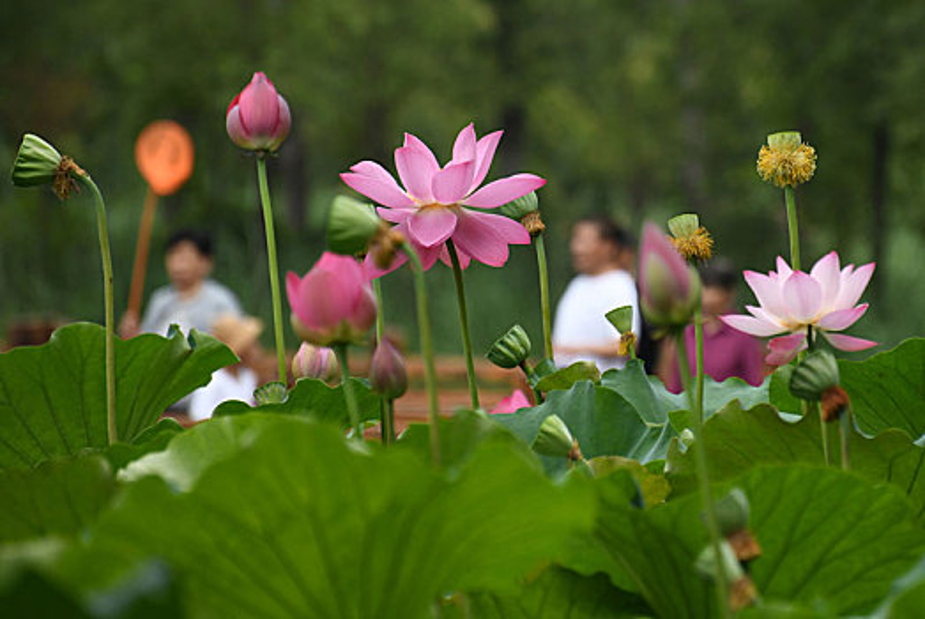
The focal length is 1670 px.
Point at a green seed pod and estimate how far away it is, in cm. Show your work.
Pixel: (351, 225)
Endpoints: (345, 255), (358, 200)
Size in pixels = √((358 − 345)² + (255 − 200)²) = 57 px
Physical size ≈ 5.6 cm
Distance = focal length × physical size / size in pixels = 1670 × 5.6 / 57 = 164.1 cm
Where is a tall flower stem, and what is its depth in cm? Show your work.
Pixel: (108, 301)
Endpoints: (87, 174), (115, 439)
Size in pixels = √((115 − 87)² + (439 − 174)²) = 266 px
Physical size ≈ 31.5 cm
Distance = focal length × physical size / size in pixels = 1670 × 31.5 / 266 = 197.8 cm
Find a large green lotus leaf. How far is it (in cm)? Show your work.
Pixel: (200, 448)
Endpoints: (121, 480), (299, 418)
Size in pixels = √((299 − 121)² + (480 − 418)²) = 188 px
Physical size ≈ 18.8 cm
Distance = focal length × physical size / size in pixels = 1670 × 18.8 / 188 = 167.0 cm
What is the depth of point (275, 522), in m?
1.49
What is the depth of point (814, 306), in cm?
195.9
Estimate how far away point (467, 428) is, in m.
1.68
